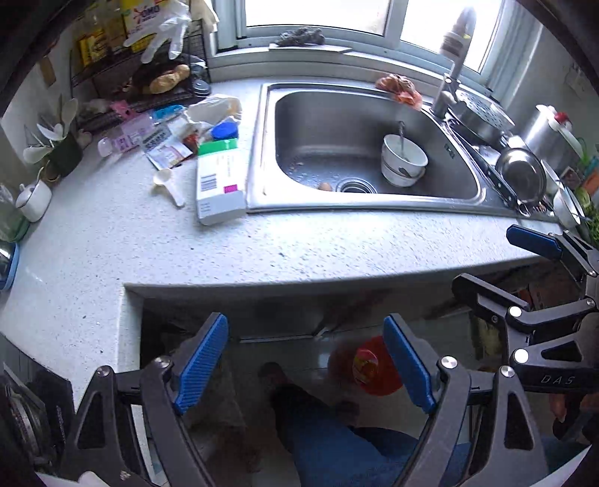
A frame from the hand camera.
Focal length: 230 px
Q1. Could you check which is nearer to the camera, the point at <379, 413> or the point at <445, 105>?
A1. point at <445, 105>

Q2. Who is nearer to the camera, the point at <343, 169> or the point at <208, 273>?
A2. point at <208, 273>

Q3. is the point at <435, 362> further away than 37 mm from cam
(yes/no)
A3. yes

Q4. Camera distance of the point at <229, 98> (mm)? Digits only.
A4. 318

